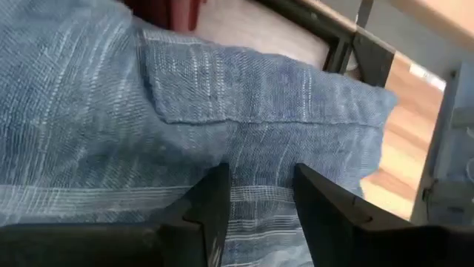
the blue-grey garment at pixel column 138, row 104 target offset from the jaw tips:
48 millimetres left / 34 millimetres up / 7 millimetres back
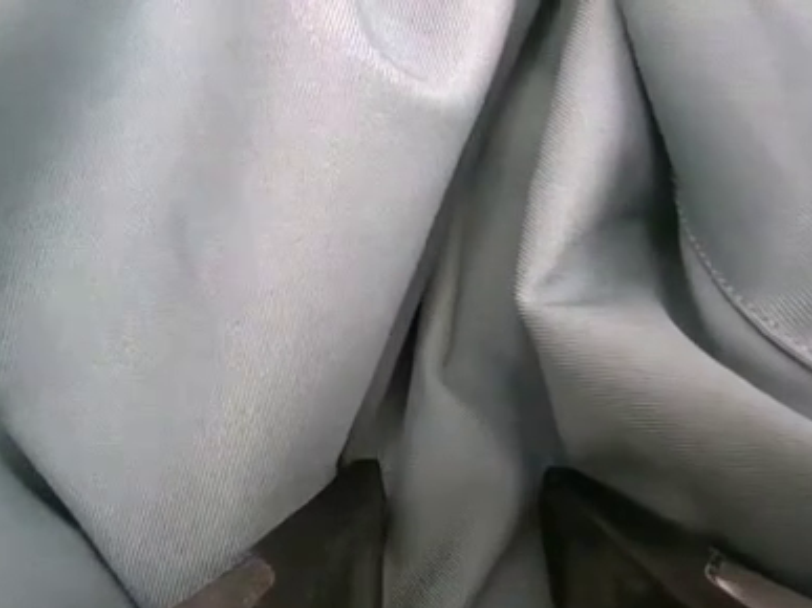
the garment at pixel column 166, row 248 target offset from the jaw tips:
46 millimetres left / 39 millimetres up / 9 millimetres forward
